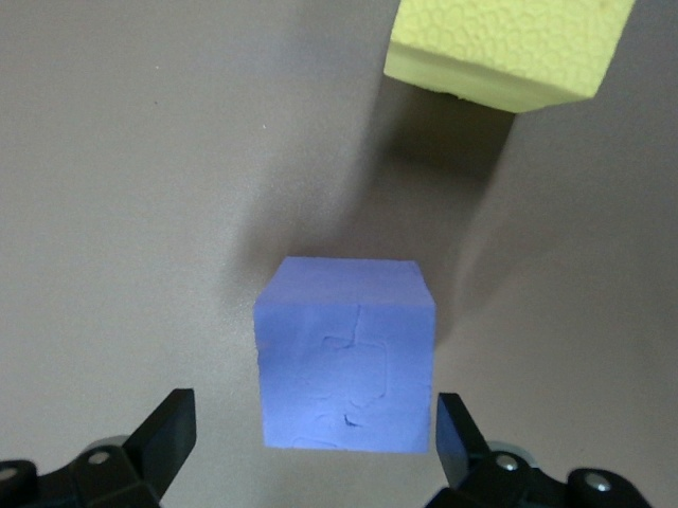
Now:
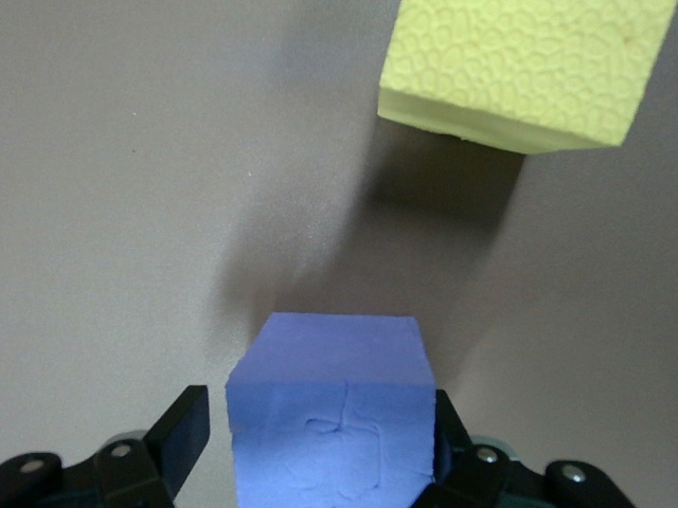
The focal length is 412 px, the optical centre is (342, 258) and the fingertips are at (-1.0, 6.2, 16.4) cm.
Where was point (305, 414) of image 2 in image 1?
[322, 332]
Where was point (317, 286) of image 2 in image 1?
[326, 233]
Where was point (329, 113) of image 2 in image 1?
[339, 71]
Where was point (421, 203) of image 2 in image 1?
[420, 158]
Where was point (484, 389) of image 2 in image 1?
[477, 328]
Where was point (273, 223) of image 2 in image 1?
[285, 173]
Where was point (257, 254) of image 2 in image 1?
[270, 202]
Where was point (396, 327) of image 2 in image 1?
[399, 268]
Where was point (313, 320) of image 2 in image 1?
[324, 262]
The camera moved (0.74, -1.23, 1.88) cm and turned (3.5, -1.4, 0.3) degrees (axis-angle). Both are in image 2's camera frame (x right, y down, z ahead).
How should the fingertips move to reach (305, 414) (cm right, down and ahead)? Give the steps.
Same point in image 1: (322, 332)
Lens distortion: small
Without the rotation = (322, 332) rotated by (-3.5, 1.4, -0.3) degrees = (332, 358)
Disparity in y = 358 − 414 = -56 px
Pixels from centre = 358 − 258 = 100 px
Depth = (focal length × move down − pixels from centre × move ahead) / disparity = (412 × (-1.23) − 100 × 1.88) / (-56) = (-506.76 − 188) / (-56) = -694.76 / (-56) = 12.4 cm
Right of the camera = (x − centre x) × depth / focal length = (305 − 342) × 12.4 / 412 = -1.1 cm
Down from the camera = (y − centre y) × depth / focal length = (414 − 258) × 12.4 / 412 = 4.7 cm
Offset = (right, down, depth) − fingertips = (-1.1, 4.7, 12.4) − (-1.0, 6.2, 16.4) = (-0.1, -1.5, -4.0) cm
Between the fingers? no
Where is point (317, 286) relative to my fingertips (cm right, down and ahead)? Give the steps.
Same point in image 1: (326, 233)
Lens distortion: small
Without the rotation = (326, 233) rotated by (-3.5, 1.4, -0.3) degrees = (336, 258)
Disparity in y = 258 − 286 = -28 px
Pixels from centre = 258 − 258 = 0 px
Depth = (focal length × move down − pixels from centre × move ahead) / disparity = (412 × (-1.23) − 0 × 1.88) / (-28) = (-506.76 − 0) / (-28) = -506.76 / (-28) = 18.1 cm
Right of the camera = (x − centre x) × depth / focal length = (317 − 342) × 18.1 / 412 = -1.1 cm
Down from the camera = (y − centre y) × depth / focal length = (286 − 258) × 18.1 / 412 = 1.2 cm
Offset = (right, down, depth) − fingertips = (-1.1, 1.2, 18.1) − (-1.0, 6.2, 16.4) = (-0.1, -5.0, 1.7) cm
Between the fingers? no
